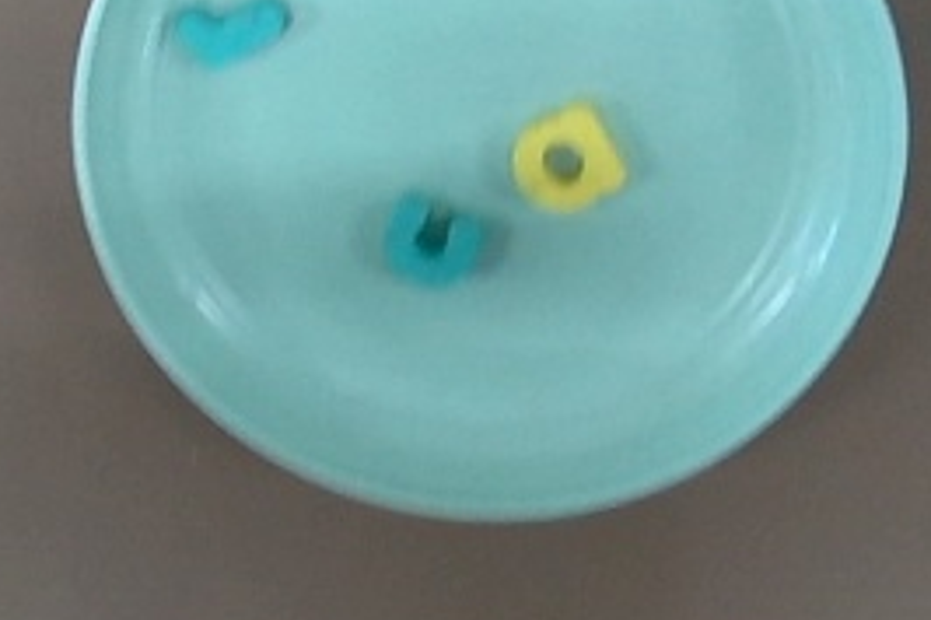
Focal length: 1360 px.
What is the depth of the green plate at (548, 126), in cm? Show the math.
Actual span ≈ 19.5 cm
Endpoints: (75, 126), (908, 126)
Span in the image = 908 - 75 = 833 px
Depth = focal length · actual span / span in the image = 1360 · 19.5 / 833 = 31.8 cm
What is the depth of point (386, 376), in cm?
36.1
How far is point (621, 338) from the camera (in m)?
0.35
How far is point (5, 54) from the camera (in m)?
0.35
